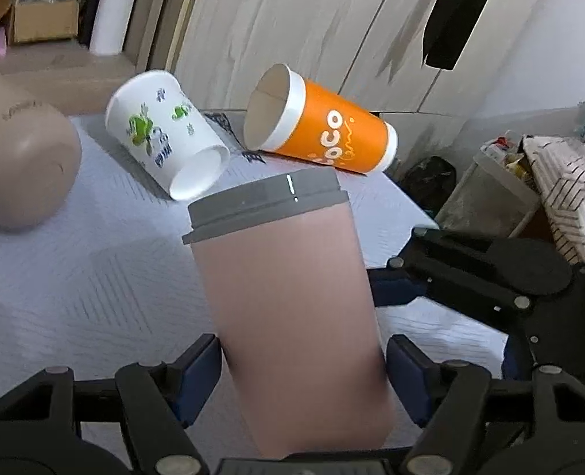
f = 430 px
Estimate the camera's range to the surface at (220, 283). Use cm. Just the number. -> 13.3
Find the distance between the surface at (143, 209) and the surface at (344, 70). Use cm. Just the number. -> 66.4
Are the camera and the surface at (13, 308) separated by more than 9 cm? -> yep
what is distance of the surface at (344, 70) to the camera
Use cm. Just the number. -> 82.6
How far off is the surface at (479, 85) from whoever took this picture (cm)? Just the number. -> 126.7
